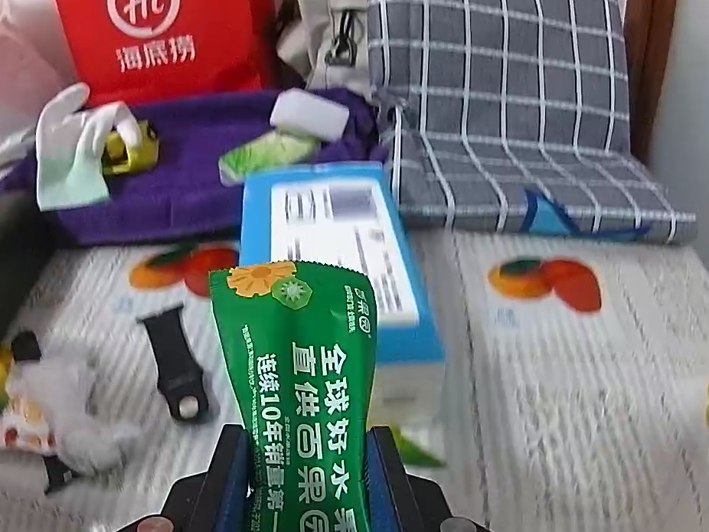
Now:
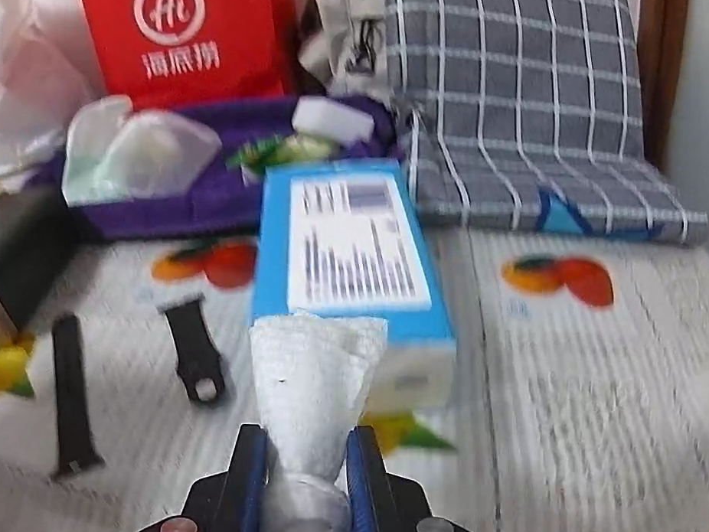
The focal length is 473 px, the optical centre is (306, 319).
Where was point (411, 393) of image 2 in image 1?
[400, 407]
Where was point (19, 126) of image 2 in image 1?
out of view
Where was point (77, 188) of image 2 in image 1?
[51, 192]
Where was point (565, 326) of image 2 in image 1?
[553, 333]
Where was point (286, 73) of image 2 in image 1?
[264, 66]
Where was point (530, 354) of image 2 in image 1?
[518, 363]
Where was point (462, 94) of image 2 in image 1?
[446, 88]
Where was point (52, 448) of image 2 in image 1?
[35, 471]
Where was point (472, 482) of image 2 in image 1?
[462, 498]
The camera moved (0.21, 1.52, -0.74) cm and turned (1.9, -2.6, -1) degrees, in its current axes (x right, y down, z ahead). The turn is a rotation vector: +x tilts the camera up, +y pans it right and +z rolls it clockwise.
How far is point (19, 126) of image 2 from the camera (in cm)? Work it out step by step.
Same point in image 1: out of view, so can't triangulate
Depth by eye ≈ 46.1 cm
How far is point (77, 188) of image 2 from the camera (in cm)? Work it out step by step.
Same point in image 1: (51, 192)
Lens distortion: too large to triangulate
Depth by eye ≈ 39.3 cm
